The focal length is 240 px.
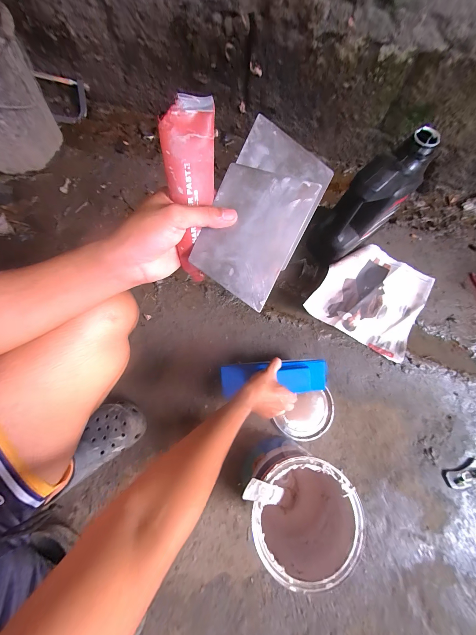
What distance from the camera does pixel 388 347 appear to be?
2.021 ft

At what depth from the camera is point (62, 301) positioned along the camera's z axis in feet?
0.809

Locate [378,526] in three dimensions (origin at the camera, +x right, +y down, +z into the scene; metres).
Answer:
(0.299, 0.446, 0.517)

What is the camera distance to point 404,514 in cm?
52.4

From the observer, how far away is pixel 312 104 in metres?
0.677

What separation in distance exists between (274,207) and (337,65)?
24.91 inches

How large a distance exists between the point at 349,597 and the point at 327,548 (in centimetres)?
24.8

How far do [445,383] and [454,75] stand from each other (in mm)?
698

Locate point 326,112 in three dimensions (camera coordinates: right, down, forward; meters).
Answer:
(0.249, -0.576, 0.683)

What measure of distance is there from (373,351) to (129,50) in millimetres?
1099

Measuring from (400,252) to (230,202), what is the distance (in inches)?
25.09

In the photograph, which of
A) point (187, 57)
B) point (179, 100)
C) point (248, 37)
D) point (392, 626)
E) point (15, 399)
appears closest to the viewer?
point (179, 100)

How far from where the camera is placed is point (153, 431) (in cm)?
55.1

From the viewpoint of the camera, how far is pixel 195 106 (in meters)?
0.213

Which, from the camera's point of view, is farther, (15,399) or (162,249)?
(15,399)

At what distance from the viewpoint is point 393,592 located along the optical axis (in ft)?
1.586

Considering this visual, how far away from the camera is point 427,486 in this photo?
53.7 cm

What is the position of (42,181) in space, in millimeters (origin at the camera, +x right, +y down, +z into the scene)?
(-609, -422, 758)

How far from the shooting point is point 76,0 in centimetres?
64.0

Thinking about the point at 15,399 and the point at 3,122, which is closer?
the point at 15,399

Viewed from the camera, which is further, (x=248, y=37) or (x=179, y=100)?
(x=248, y=37)

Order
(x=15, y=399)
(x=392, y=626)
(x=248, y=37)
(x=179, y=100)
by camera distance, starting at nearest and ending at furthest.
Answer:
1. (x=179, y=100)
2. (x=15, y=399)
3. (x=392, y=626)
4. (x=248, y=37)

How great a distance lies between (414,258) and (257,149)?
64.0cm
